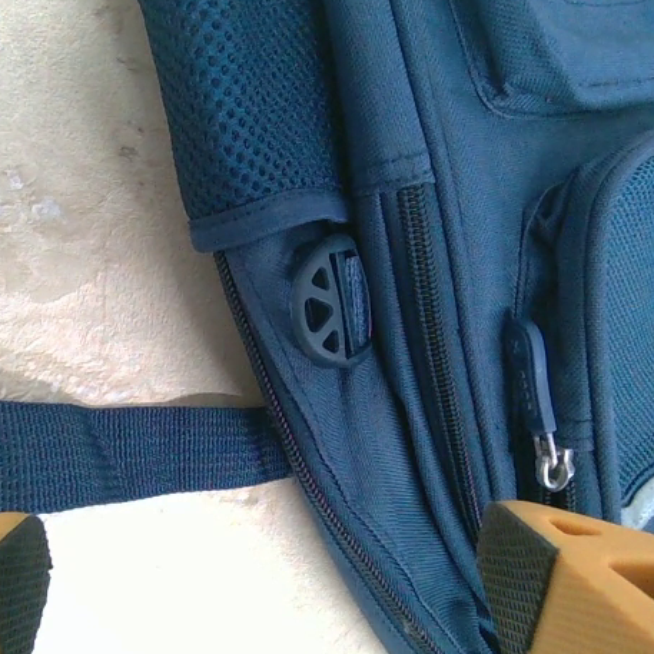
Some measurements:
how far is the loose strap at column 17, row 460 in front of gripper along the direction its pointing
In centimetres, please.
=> about 2.9 centimetres
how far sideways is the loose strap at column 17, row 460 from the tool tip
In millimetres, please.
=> left 54 millimetres
